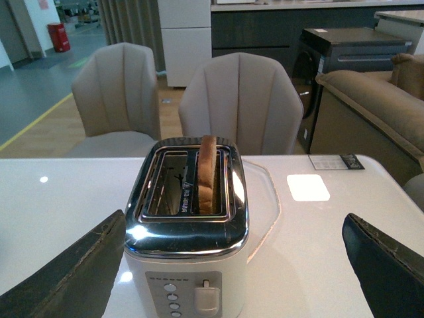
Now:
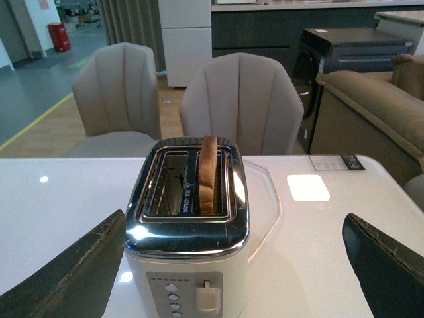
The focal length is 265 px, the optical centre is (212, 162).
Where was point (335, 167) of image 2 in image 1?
[335, 167]
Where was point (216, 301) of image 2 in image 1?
[216, 301]
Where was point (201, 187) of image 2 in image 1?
[200, 186]
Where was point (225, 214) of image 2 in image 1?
[224, 213]
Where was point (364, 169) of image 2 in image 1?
[363, 168]
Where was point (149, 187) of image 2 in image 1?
[148, 186]
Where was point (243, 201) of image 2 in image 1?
[242, 201]
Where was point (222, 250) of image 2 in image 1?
[221, 250]
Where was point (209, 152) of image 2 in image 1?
[208, 151]
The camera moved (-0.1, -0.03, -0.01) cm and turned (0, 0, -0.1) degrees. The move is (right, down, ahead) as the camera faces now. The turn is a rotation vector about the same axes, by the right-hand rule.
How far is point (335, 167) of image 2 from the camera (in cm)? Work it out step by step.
Same point in image 1: (335, 167)
Lens distortion: small
Without the rotation = (335, 167) rotated by (0, 0, 0.1) degrees = (335, 167)
Disparity in x = 335 - 335 = 0 px, too small to triangulate
Depth ≈ 70.6 cm
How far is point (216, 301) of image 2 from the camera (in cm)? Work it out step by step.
Same point in image 1: (216, 301)
Lens distortion: small
Without the rotation = (216, 301) rotated by (0, 0, 0.1) degrees = (216, 301)
Disparity in x = 216 - 216 = 0 px, too small to triangulate
Depth ≈ 29.2 cm
